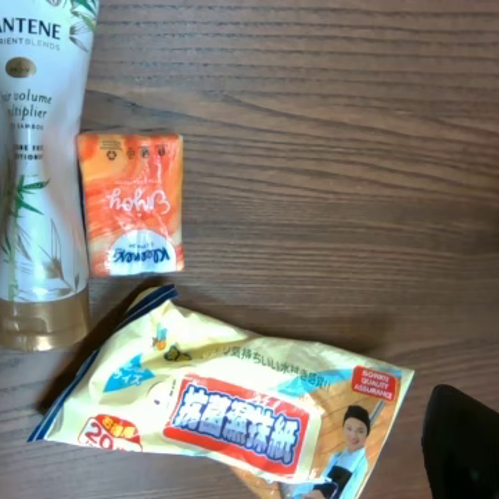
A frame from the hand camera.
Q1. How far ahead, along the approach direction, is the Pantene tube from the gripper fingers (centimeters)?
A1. 13

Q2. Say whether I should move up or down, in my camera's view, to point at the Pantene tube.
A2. up

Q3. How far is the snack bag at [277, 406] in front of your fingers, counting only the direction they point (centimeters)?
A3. 14

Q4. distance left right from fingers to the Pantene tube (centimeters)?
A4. left: 7

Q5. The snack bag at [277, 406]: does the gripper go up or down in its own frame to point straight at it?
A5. down

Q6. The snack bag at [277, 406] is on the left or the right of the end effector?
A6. right

